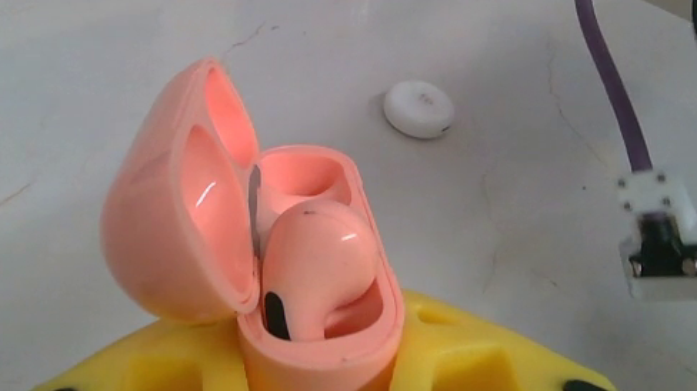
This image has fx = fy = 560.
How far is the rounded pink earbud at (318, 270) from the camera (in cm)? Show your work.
Real size ≈ 1.4 cm
Edges: (262, 270), (374, 270)
Size in pixels = 374 - 262 = 112 px
Depth = focal length · real size / size in pixels = 560 · 1.4 / 112 = 7.0 cm
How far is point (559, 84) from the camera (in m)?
0.468
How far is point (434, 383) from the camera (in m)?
0.066
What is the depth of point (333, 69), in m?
0.436
